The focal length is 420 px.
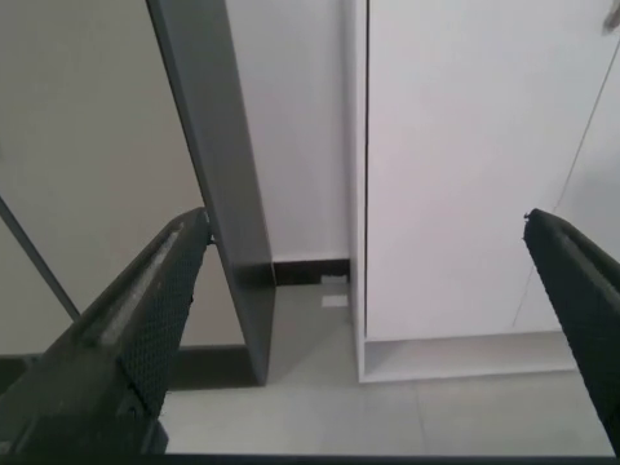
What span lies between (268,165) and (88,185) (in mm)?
314

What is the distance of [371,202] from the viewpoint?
45.4 centimetres

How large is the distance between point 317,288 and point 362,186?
455 mm

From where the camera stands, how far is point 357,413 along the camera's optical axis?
67.2cm

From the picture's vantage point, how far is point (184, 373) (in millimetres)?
700

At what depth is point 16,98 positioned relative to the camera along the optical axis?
391mm

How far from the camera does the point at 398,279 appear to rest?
535 mm

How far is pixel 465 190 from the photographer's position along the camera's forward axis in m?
0.446

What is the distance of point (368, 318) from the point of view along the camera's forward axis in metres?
0.587

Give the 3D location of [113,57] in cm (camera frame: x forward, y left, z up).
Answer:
(36.4, 16.4, 14.6)

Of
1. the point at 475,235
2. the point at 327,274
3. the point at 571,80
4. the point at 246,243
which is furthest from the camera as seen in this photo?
the point at 327,274

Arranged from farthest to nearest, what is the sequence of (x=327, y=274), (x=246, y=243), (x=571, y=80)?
(x=327, y=274), (x=246, y=243), (x=571, y=80)

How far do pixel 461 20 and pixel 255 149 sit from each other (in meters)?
0.414

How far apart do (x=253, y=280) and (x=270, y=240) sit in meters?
0.174

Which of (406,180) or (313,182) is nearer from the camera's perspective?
(406,180)

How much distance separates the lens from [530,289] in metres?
0.552

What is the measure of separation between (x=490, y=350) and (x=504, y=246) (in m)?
0.286

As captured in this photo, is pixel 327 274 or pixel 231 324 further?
pixel 327 274

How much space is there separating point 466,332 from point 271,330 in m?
0.359

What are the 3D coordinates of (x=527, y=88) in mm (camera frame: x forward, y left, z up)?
(375, -198, 131)

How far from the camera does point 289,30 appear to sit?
0.580 meters

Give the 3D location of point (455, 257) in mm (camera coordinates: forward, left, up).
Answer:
(511, -178, -31)

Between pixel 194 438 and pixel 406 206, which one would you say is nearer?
pixel 406 206
